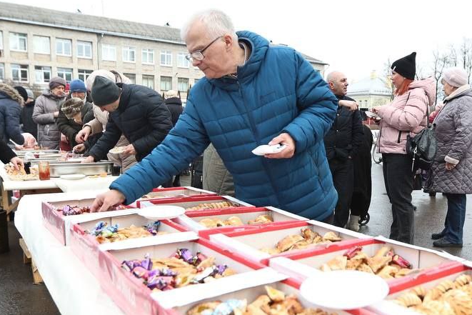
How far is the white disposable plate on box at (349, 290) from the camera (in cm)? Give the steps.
Edge pixels: (298, 290), (389, 290)
True size ≈ 23.1 cm
Size in the image = 389 - 298 = 91 px
Focal length ≈ 440 px
Distance = focal length · true size / size in the image = 440 · 23.1 / 91 = 111.7 cm
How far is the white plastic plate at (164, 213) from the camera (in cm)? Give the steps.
Edge pixels: (137, 212), (184, 212)
True size ≈ 22.8 cm
Size in the image = 184 - 137 = 47 px
Distance = focal length · true size / size in the image = 440 · 22.8 / 47 = 213.4 cm
